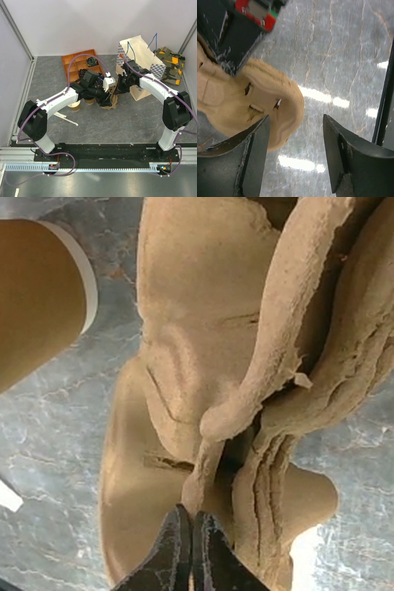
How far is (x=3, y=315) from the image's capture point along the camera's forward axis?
0.221 m

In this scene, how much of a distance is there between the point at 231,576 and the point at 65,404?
253mm

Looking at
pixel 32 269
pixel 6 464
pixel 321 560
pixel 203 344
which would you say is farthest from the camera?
pixel 6 464

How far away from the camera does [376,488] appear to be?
239 millimetres

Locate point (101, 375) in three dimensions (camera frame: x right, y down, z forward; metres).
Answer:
(-0.052, -0.010, 0.303)

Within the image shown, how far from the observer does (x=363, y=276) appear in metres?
0.116

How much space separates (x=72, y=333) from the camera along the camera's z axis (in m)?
0.270

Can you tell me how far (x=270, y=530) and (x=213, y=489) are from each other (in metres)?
0.023

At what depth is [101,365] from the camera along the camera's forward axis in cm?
30.0

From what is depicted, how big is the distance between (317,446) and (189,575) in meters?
0.160

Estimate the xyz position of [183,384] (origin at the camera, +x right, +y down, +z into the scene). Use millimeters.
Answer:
(-4, -2, 150)

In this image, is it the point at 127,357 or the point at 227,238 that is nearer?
the point at 227,238

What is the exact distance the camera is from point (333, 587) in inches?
10.86

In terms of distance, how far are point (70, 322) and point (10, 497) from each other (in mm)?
200

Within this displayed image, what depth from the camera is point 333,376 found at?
0.124m

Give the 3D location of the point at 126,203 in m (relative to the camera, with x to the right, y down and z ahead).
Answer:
(-0.031, -0.084, 0.250)

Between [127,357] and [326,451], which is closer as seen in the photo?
[326,451]

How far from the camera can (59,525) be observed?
392 mm

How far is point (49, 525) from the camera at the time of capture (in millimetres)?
399

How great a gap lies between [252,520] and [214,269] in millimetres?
78

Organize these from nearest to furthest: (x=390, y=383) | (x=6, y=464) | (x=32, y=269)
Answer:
(x=390, y=383) < (x=32, y=269) < (x=6, y=464)

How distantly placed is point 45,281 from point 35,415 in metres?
0.127

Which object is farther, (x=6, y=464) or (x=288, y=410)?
(x=6, y=464)
